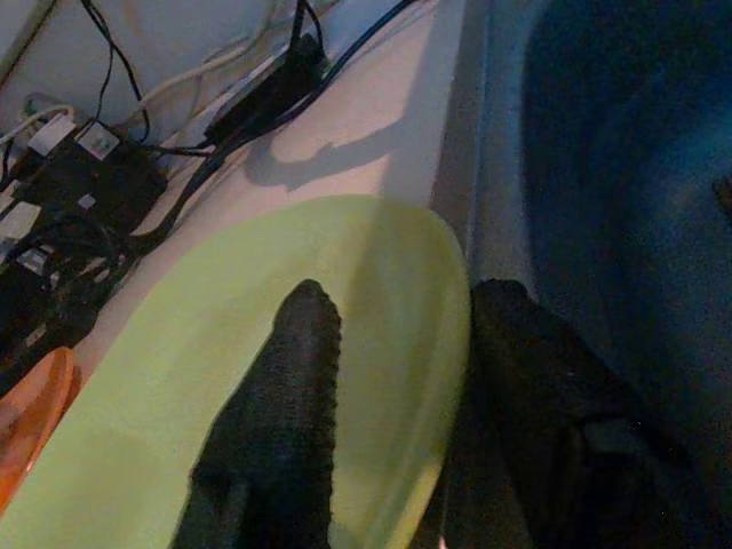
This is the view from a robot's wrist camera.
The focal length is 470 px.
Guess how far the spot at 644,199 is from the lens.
0.291 meters
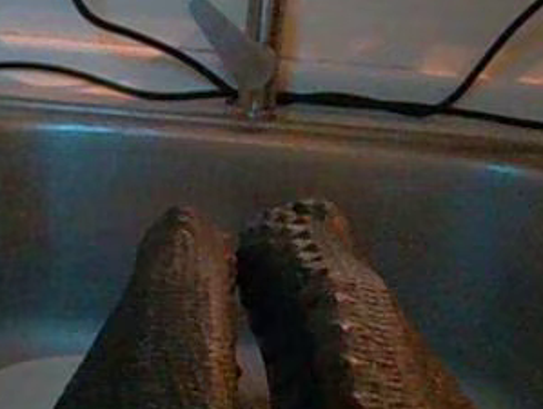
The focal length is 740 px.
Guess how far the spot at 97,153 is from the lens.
0.467 meters
